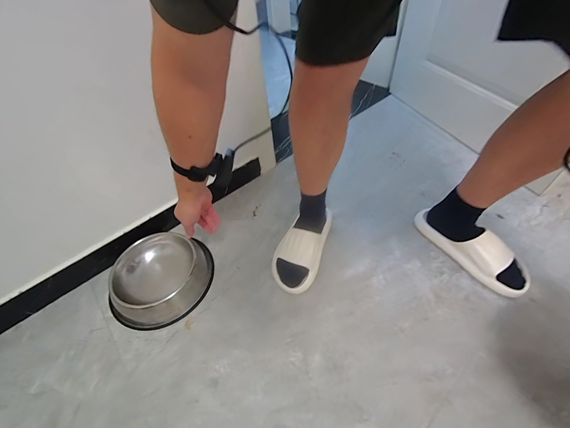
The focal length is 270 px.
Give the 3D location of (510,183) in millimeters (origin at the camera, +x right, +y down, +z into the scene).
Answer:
(438, -59, 527)

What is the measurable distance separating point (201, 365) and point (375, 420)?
37.0 cm

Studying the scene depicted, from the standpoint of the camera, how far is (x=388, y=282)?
690 millimetres

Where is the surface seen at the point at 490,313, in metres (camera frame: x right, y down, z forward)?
(0.474, 0.228, 0.625)

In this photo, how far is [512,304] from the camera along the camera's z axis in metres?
0.633

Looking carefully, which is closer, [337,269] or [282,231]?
[337,269]

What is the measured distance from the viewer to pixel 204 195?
58.0 cm

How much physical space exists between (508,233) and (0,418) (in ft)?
4.347

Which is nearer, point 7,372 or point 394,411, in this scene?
point 394,411

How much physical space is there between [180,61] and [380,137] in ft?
3.134

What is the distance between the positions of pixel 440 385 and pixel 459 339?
11.4 centimetres

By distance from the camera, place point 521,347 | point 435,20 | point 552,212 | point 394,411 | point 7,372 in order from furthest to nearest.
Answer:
1. point 435,20
2. point 552,212
3. point 7,372
4. point 521,347
5. point 394,411

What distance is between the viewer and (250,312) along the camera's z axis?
671 millimetres

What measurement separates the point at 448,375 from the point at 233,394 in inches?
17.28

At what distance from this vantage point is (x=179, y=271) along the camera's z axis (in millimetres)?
730

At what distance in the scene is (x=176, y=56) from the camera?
0.316m

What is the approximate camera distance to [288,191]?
92.1cm

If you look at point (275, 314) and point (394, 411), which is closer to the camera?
point (394, 411)

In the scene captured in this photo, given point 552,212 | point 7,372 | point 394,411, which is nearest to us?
point 394,411

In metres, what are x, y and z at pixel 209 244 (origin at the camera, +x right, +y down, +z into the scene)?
(-0.222, 0.091, 0.801)

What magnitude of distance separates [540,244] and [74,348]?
1.233 m

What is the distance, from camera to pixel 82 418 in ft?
1.884

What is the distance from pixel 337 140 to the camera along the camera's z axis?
0.542 meters
